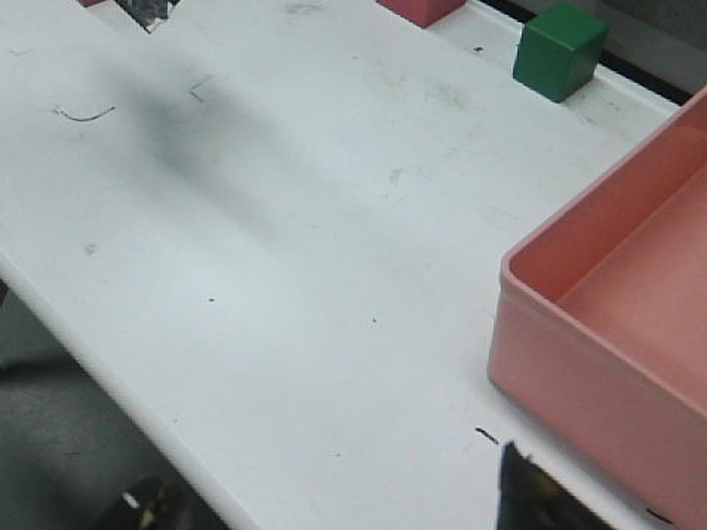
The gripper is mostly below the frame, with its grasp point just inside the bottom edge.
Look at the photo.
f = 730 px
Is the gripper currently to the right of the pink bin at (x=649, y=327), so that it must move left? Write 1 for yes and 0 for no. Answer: 0
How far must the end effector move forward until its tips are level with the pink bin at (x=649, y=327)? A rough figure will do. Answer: 332 millimetres
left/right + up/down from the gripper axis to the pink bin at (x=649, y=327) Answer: 197 millimetres right and 92 millimetres down
